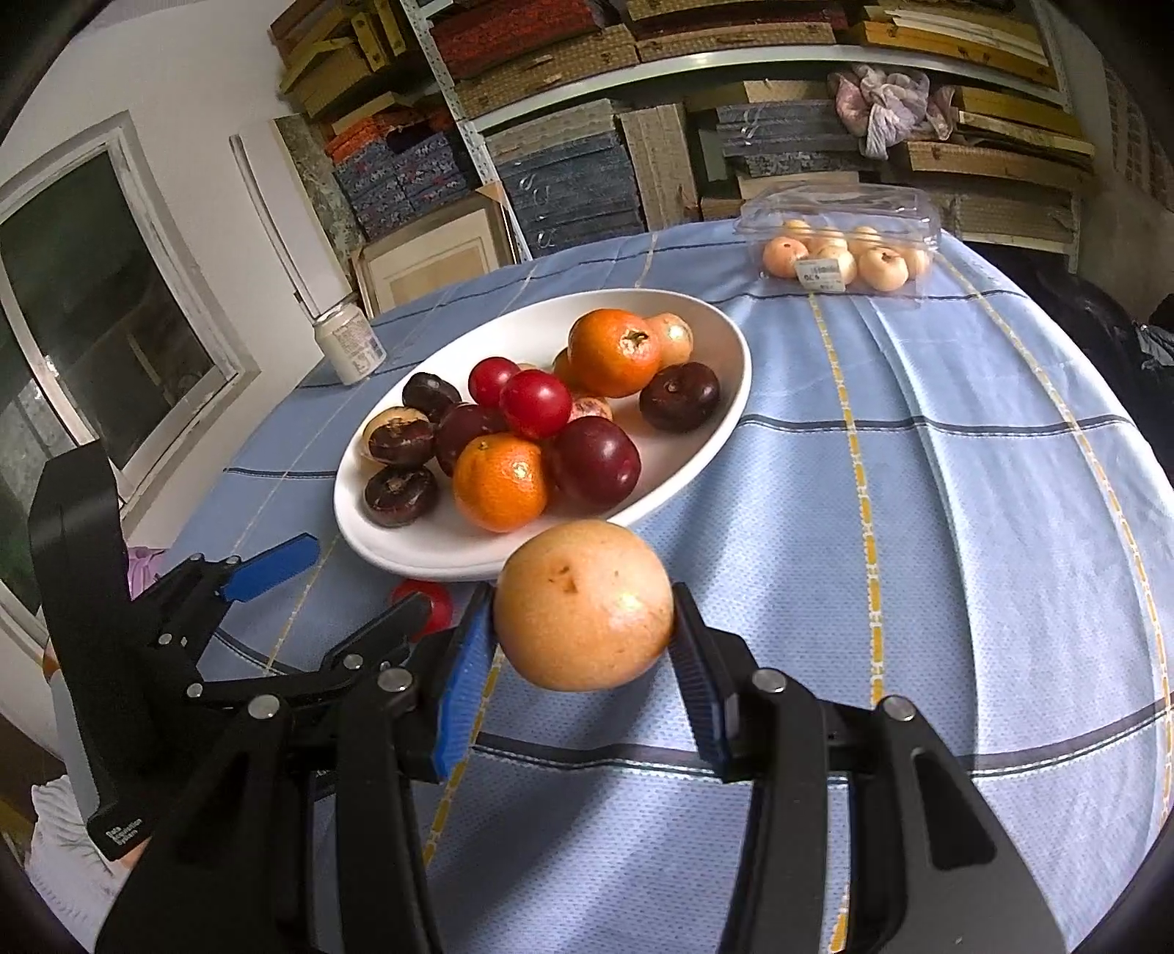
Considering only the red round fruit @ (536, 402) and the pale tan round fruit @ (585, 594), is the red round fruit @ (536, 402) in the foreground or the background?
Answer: the background
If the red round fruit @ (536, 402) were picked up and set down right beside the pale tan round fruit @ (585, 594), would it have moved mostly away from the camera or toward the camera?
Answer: toward the camera
